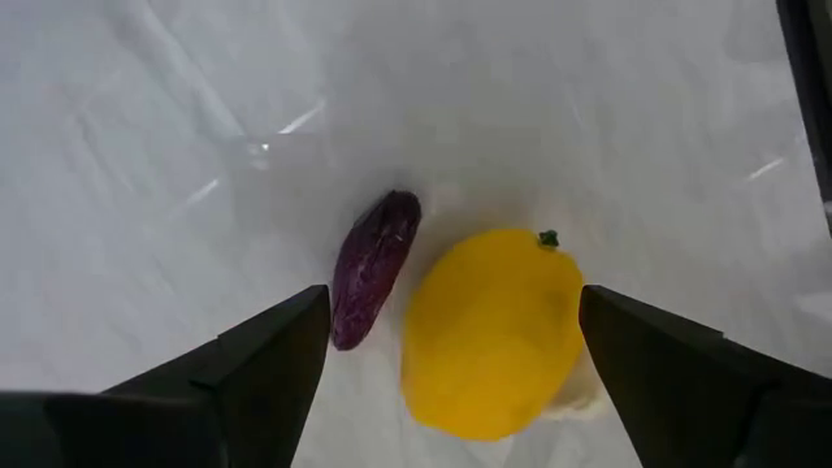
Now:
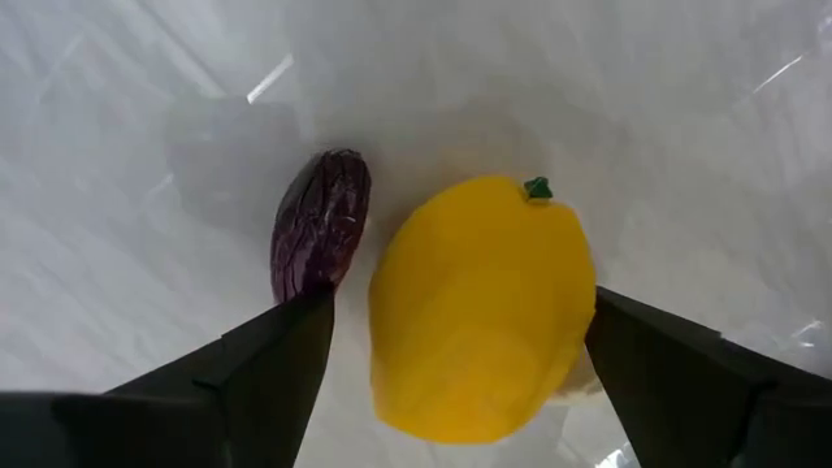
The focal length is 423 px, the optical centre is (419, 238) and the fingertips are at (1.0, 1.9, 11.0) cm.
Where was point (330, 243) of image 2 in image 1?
[382, 259]
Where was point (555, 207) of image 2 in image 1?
[560, 253]
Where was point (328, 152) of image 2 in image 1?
[394, 190]
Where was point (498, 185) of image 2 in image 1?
[519, 233]
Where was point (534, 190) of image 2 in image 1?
[547, 239]
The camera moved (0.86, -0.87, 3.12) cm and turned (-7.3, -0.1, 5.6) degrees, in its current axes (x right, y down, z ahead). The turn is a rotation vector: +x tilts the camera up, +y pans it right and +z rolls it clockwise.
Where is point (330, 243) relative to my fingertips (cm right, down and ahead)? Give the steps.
In image 1: (382, 259)
Lens distortion: small
Without the rotation = (382, 259) rotated by (7.3, 0.1, -5.6) degrees = (382, 209)
Disparity in x = 382 − 330 = 52 px
Pixels from centre = 382 − 419 = -37 px
Depth = (focal length × move right − pixels from centre × move ahead) / disparity = (423 × 0.86 − (-37) × 3.12) / 52 = (363.78 − (-115.44)) / 52 = 479.22 / 52 = 9.2 cm
Right of the camera = (x − centre x) × depth / focal length = (330 − 419) × 9.2 / 423 = -1.9 cm
Down from the camera = (y − centre y) × depth / focal length = (243 − 238) × 9.2 / 423 = 0.1 cm
Offset = (right, down, depth) − fingertips = (-1.9, 0.1, 9.2) − (1.0, 1.9, 11.0) = (-2.9, -1.8, -1.8) cm
Between the fingers? no
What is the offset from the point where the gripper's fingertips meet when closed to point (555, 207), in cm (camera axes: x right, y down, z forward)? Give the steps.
In image 1: (560, 253)
Lens distortion: small
Without the rotation = (560, 253) rotated by (7.3, 0.1, -5.6) degrees = (560, 185)
Disparity in y = 185 − 207 = -22 px
Pixels from centre = 185 − 238 = -53 px
Depth = (focal length × move down − pixels from centre × move ahead) / disparity = (423 × (-0.87) − (-53) × 3.12) / (-22) = (-368.01 − (-165.36)) / (-22) = -202.65 / (-22) = 9.2 cm
Right of the camera = (x − centre x) × depth / focal length = (555 − 419) × 9.2 / 423 = 3.0 cm
Down from the camera = (y − centre y) × depth / focal length = (207 − 238) × 9.2 / 423 = -0.7 cm
Offset = (right, down, depth) − fingertips = (3.0, -0.7, 9.2) − (1.0, 1.9, 11.0) = (2.0, -2.6, -1.8) cm
Between the fingers? no
